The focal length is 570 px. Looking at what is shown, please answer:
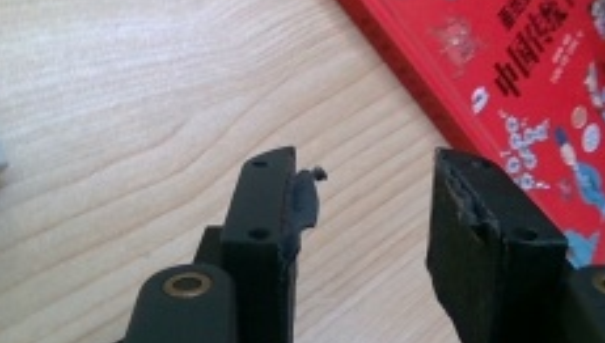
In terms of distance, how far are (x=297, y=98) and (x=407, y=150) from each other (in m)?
0.051

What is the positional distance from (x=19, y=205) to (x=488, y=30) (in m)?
0.193

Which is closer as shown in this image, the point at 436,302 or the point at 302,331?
the point at 302,331

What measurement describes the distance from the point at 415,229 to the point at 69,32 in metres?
0.134

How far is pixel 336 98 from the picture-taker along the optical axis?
0.206m

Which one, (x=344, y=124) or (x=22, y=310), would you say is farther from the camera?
(x=344, y=124)

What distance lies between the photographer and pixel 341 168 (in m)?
0.201

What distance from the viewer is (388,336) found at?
0.647 ft

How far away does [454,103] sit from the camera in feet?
0.731

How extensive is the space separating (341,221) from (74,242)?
3.43 inches

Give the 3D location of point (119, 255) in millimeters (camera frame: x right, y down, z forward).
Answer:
(-50, 23, 155)

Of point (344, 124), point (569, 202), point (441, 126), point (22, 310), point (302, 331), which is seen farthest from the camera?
point (569, 202)

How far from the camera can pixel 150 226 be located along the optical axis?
0.161 metres

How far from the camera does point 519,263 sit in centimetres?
7.3

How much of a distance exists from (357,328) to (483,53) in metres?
0.126

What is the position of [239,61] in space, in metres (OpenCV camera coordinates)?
(-0.021, -0.036, 0.188)

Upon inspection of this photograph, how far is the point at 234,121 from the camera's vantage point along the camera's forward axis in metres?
0.182

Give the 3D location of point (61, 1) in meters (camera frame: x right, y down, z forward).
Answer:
(-0.068, -0.048, 0.161)

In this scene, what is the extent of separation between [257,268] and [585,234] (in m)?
0.222

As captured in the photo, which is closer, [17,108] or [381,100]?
[17,108]

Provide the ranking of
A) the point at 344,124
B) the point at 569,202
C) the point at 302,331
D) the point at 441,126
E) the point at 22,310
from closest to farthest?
the point at 22,310 → the point at 302,331 → the point at 344,124 → the point at 441,126 → the point at 569,202

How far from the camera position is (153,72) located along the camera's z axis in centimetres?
17.1

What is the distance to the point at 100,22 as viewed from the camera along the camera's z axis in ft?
0.544
